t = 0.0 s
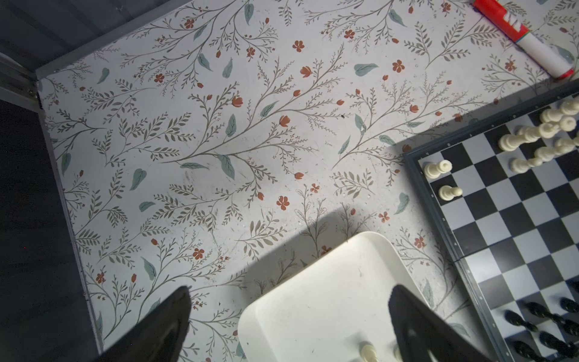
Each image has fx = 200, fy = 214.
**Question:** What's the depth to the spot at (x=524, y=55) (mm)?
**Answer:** around 268 millimeters

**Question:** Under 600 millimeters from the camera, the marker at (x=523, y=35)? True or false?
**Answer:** true

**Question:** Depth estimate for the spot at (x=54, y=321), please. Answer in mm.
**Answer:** around 267 millimeters

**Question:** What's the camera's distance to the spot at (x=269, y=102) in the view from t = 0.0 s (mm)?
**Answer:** around 288 millimeters

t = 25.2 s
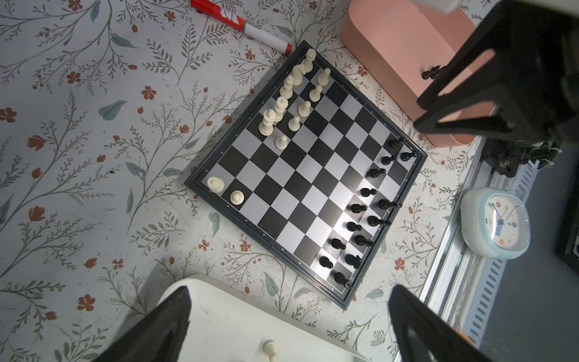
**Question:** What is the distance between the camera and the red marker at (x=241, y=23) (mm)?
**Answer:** around 284 millimeters

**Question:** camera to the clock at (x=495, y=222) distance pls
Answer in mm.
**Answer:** around 316 millimeters

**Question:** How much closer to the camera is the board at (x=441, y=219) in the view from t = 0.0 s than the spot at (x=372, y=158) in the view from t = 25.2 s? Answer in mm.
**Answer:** 64 millimeters

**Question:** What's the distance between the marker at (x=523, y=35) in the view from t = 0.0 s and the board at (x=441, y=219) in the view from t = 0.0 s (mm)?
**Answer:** around 251 millimeters

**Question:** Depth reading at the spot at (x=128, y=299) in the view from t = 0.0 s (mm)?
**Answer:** around 268 millimeters

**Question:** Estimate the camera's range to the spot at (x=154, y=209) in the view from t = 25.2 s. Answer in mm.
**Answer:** around 246 millimeters

